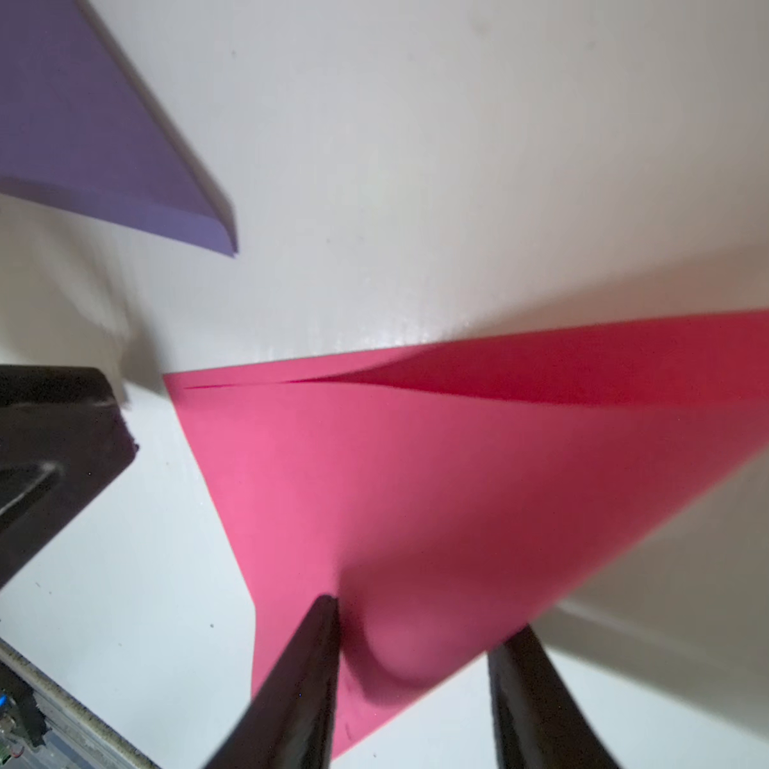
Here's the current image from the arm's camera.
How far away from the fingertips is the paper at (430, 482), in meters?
0.036 meters
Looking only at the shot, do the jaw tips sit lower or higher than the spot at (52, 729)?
higher
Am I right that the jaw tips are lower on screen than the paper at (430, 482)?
yes
